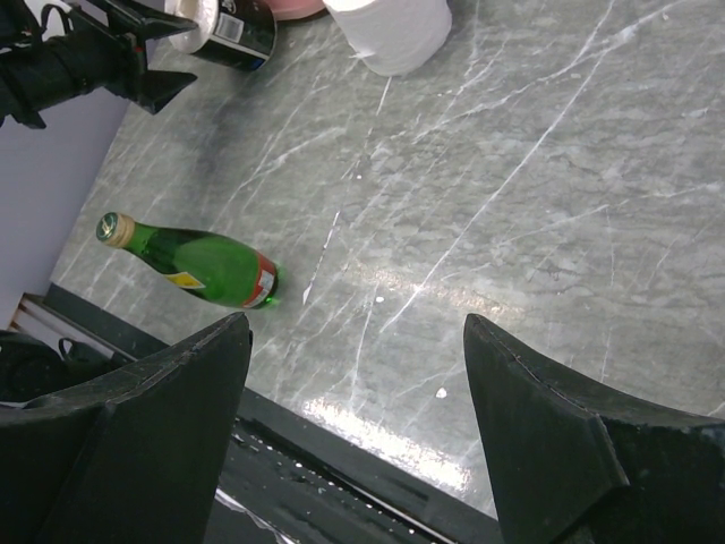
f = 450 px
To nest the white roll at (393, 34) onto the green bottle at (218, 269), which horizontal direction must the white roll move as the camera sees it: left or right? Left.
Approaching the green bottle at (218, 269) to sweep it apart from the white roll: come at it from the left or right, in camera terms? Right.
